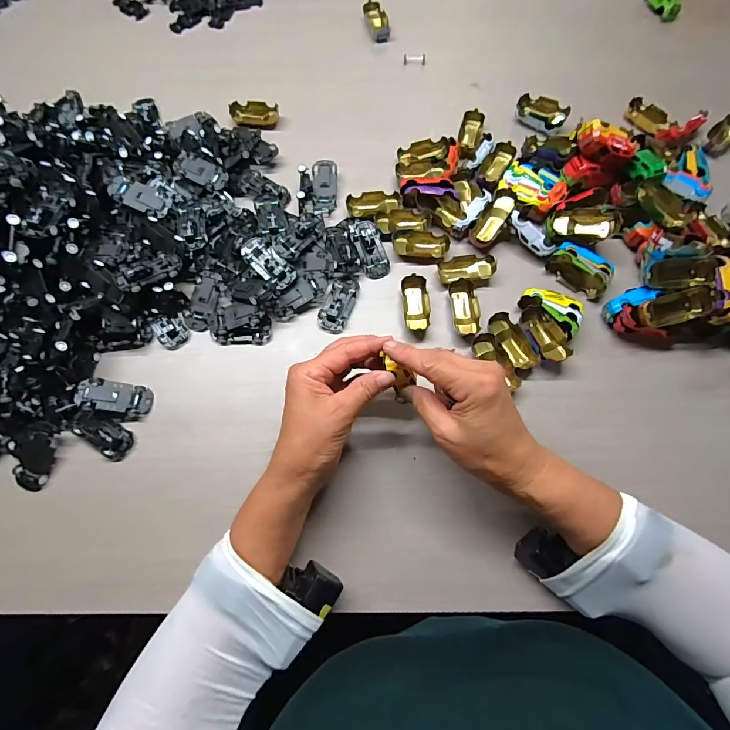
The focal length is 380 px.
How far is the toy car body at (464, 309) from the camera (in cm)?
40.8
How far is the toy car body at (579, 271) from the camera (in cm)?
41.7
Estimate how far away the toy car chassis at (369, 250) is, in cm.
43.5
